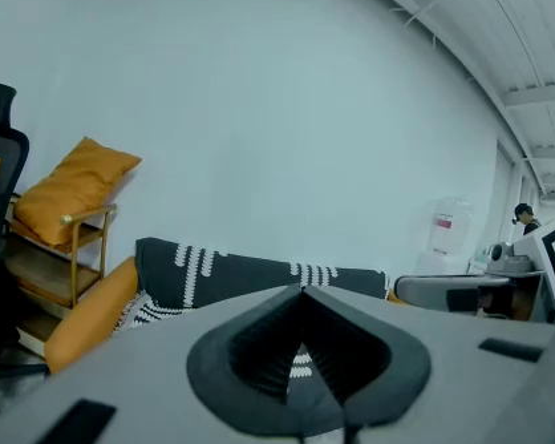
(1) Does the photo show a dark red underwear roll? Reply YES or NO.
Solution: NO.
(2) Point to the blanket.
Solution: (x=218, y=269)
